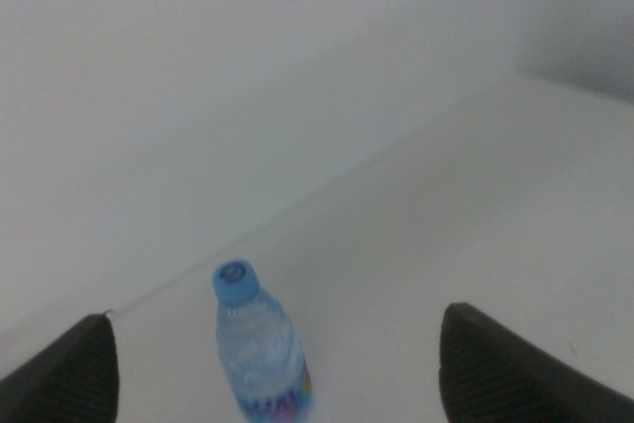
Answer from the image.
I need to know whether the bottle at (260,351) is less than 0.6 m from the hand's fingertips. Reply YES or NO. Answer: YES.
